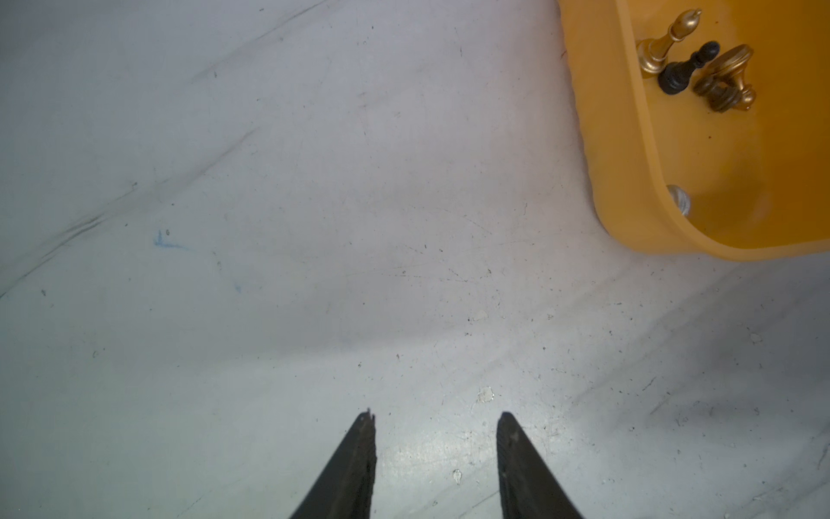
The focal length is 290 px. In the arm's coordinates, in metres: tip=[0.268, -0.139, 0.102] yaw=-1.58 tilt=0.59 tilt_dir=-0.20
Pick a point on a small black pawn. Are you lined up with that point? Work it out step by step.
Small black pawn: at (672, 80)
Spot straight below the gripper: (408, 362)
Gap right in the image ≈ 0.185 m
Gap up in the image ≈ 0.180 m
Image right, in the arm's axes = (cos(yaw), sin(yaw)) = (cos(-1.58), sin(-1.58)) = (-0.009, -1.000)
Image up, in the arm's axes = (-sin(yaw), cos(yaw)) = (1.000, -0.009)
Move = gap right × image right + gap up × image up = 0.185 × (-0.009, -1.000) + 0.180 × (1.000, -0.009) = (0.178, -0.187) m
Target = tip + move = (0.268, -0.139) + (0.178, -0.187) = (0.446, -0.326) m
Length of the move = √(0.178² + (-0.187)²) = 0.258 m
Lined up (within 0.02 m)? 0.258 ≥ 0.02, so no
